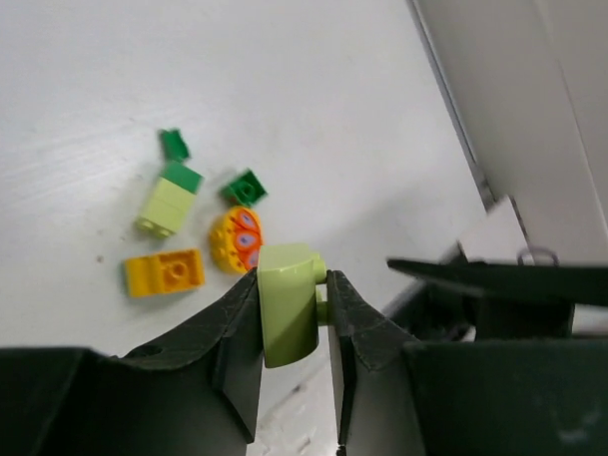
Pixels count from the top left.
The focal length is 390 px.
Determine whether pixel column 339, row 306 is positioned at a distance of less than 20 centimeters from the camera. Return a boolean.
true
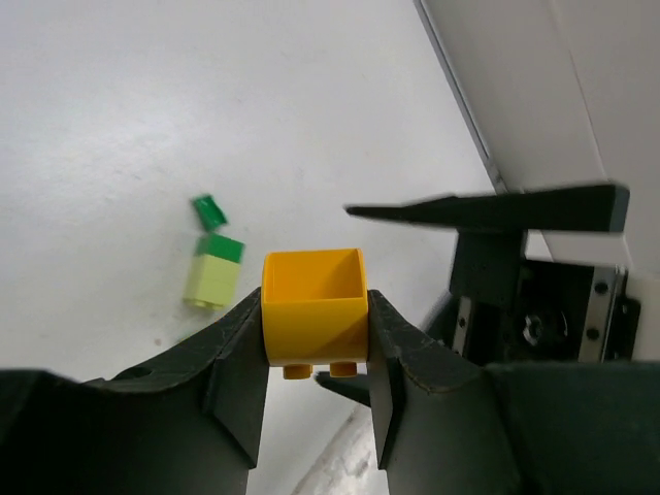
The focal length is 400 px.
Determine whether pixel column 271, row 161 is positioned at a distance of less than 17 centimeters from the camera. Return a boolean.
false
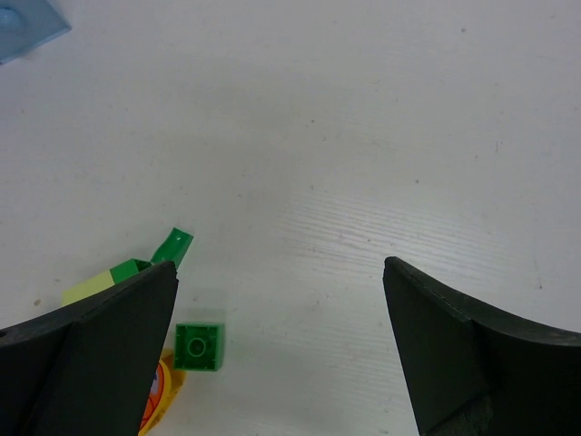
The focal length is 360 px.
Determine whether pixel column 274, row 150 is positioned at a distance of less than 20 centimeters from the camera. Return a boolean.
false
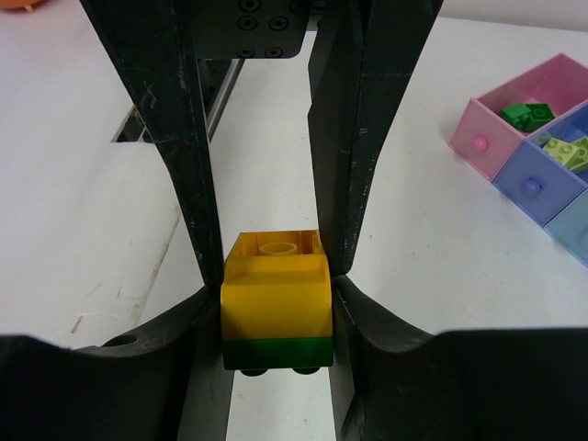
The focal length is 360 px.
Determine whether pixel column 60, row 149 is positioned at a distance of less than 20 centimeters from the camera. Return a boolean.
false
